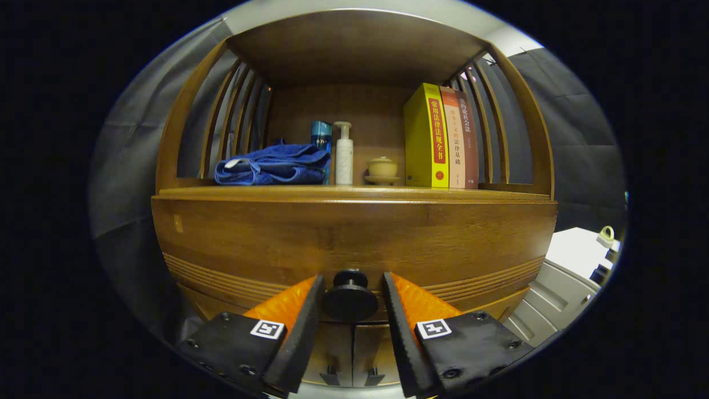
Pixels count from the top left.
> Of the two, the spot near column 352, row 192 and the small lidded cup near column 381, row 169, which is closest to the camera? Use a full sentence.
The spot near column 352, row 192 is closer to the camera.
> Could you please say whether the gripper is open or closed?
Open
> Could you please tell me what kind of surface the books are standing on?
A wooden cabinet shelf
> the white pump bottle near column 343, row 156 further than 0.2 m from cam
Yes
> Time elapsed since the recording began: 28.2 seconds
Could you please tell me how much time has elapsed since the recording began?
28.2 seconds
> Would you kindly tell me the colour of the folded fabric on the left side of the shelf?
Blue
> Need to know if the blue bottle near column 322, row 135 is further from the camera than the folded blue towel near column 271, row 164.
Yes
